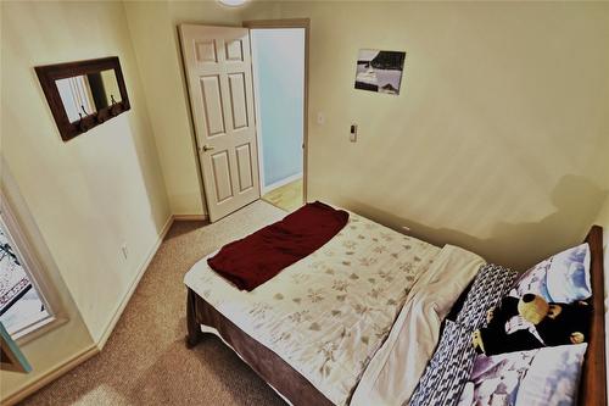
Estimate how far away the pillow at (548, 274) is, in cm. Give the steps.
Endpoints: (509, 293), (591, 292)
Physical size: about 34.4 cm
Apparent size = sqrt((591 - 509)^2 + (293 - 292)^2) = 82 px
Focal length: about 290 px
Depth = focal length * physical size / apparent size = 290 * 34.4 / 82 = 121.7 cm
